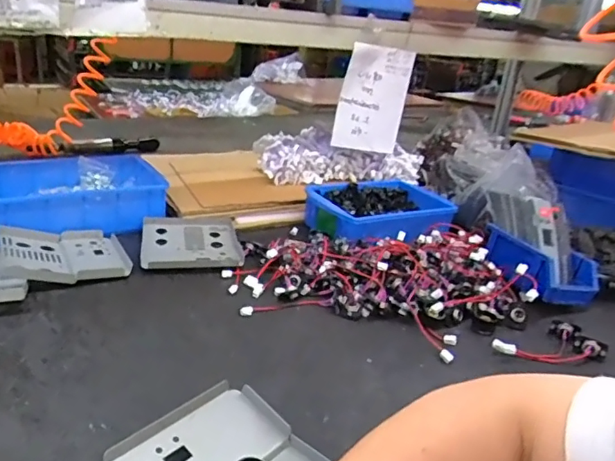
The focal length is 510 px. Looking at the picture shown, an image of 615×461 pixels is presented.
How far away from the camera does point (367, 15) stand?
3.416 ft

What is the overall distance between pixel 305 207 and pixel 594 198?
2.364 ft

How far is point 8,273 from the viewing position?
0.665 metres

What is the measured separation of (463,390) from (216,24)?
76.3 centimetres

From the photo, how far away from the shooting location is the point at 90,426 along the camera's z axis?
46.8 centimetres

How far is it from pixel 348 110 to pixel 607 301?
603 millimetres

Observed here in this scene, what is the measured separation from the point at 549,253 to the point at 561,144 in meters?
0.529

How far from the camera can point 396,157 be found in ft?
3.822

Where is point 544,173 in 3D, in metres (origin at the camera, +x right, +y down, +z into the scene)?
(0.570, -0.139, 1.261)

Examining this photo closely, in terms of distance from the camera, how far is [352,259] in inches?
30.56

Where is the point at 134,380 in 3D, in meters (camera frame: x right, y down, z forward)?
(-0.186, 0.161, 0.538)

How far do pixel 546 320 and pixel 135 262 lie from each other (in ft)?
1.990

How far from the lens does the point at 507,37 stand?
1.403m

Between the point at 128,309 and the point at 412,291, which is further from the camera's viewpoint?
the point at 412,291

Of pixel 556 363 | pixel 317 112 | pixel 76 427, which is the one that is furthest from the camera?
pixel 317 112

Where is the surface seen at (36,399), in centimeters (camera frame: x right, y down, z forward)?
(-26.8, 16.8, 49.1)

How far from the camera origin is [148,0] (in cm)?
78.3

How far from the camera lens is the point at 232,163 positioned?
48.91 inches

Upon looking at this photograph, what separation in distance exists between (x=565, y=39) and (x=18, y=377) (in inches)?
67.01

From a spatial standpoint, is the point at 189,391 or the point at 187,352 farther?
the point at 187,352

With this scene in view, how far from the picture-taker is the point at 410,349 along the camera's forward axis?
0.654m

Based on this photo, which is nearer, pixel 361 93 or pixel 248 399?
pixel 248 399

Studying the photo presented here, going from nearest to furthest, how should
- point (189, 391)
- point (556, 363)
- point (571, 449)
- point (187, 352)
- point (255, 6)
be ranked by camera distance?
1. point (571, 449)
2. point (189, 391)
3. point (187, 352)
4. point (556, 363)
5. point (255, 6)
